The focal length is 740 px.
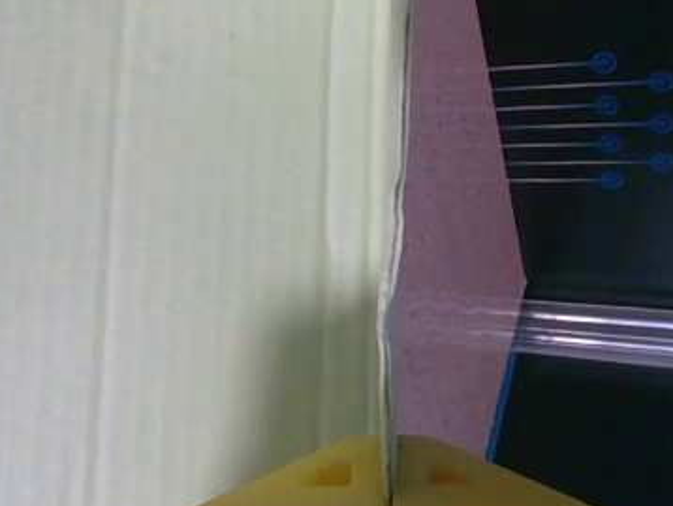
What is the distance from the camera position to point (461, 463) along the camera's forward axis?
0.272 feet

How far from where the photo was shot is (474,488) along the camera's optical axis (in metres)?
0.077

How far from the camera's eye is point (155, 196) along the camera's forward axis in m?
0.123

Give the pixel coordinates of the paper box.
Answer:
[59, 215]

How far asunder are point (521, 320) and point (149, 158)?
630 mm

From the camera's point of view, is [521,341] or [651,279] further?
[521,341]

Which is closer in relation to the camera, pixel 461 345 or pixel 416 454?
pixel 416 454

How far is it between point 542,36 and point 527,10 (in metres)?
0.023

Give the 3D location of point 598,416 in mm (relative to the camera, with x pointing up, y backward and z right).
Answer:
(-145, -650, 233)

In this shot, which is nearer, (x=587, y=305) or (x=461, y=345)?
(x=461, y=345)

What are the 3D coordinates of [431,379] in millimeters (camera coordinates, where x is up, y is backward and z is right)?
(-78, -465, 60)

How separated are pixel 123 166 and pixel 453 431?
43.0 cm

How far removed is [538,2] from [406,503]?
19.07 inches

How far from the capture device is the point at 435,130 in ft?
1.456

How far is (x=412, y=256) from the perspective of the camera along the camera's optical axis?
0.422 meters

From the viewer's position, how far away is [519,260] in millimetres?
678

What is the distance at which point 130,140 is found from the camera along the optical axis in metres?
0.123

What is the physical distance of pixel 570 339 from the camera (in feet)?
2.276
